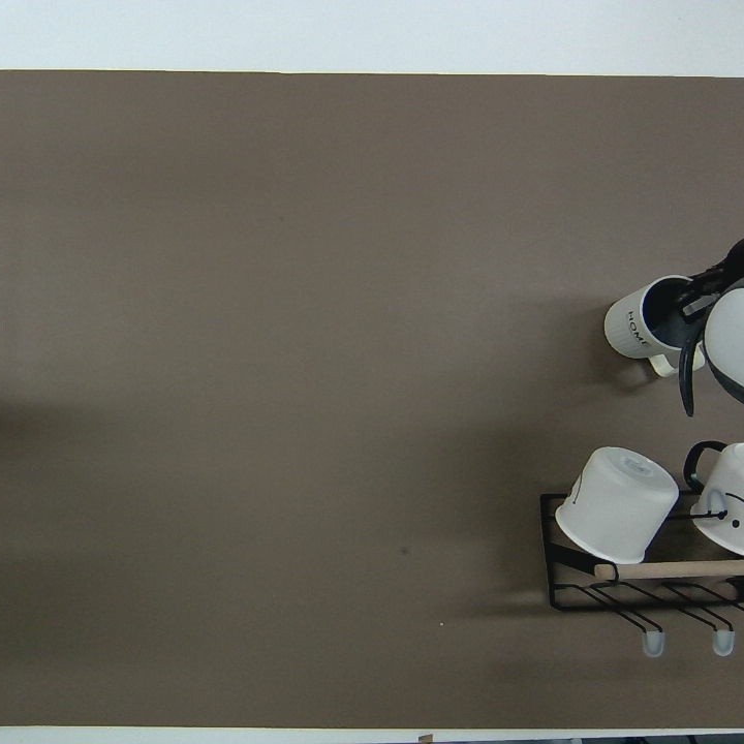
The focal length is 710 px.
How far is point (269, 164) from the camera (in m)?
0.89
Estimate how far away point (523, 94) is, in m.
0.89
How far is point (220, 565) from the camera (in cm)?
83.6
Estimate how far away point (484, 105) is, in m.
0.89
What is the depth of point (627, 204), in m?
0.88
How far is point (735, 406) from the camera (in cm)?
84.8
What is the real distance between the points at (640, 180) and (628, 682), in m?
0.60
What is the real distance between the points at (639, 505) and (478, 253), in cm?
35.0
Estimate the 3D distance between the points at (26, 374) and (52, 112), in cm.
33.3
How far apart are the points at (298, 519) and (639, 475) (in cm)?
36.7
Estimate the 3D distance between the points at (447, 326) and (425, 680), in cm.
41.6
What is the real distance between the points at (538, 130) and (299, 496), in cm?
54.4
